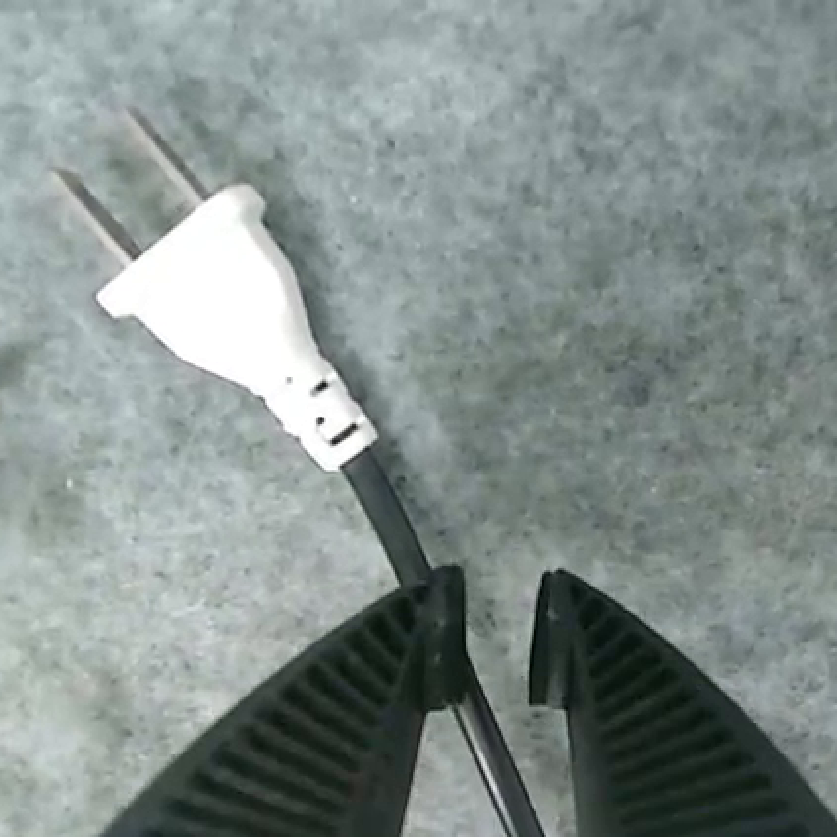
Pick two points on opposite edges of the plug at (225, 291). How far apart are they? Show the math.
Real size ≈ 2.1 cm
Endpoints: (179, 356), (268, 232)
Size in the image = √((268 - 179)² + (356 - 232)²) = 153 px
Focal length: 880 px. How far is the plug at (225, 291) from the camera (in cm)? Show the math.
Depth = focal length × real size / size in the image = 880 × 2.1 / 153 = 12.1 cm
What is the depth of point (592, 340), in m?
0.130
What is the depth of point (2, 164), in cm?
12.8
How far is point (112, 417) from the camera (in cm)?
13.5
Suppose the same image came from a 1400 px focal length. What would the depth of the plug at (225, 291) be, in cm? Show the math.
Depth = focal length × real size / size in the image = 1400 × 2.1 / 153 = 19.2 cm
